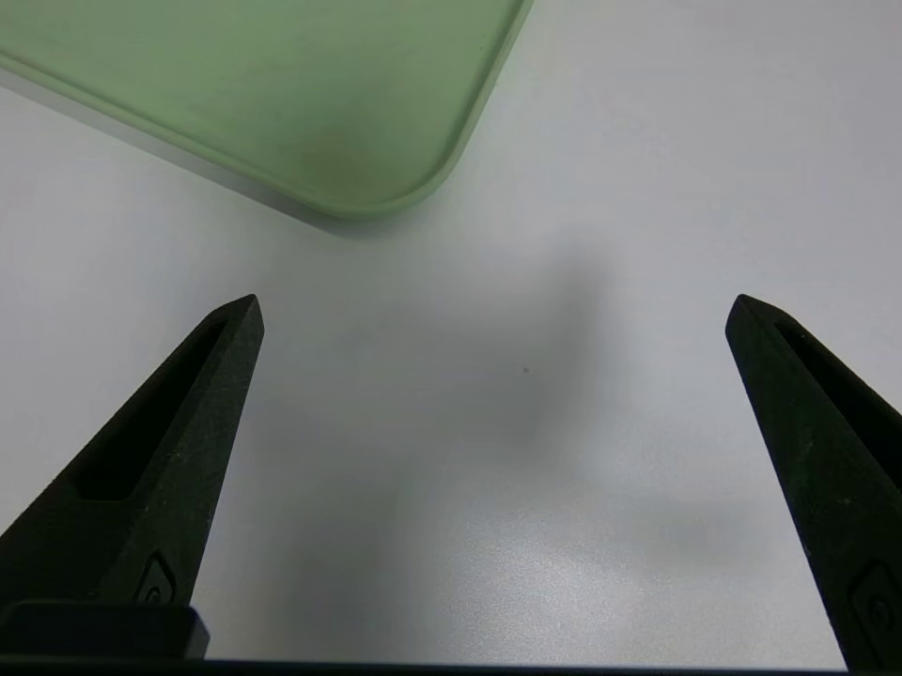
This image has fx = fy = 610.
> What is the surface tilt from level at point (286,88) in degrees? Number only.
1
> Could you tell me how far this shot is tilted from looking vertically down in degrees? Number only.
9
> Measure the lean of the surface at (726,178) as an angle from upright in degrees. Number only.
90
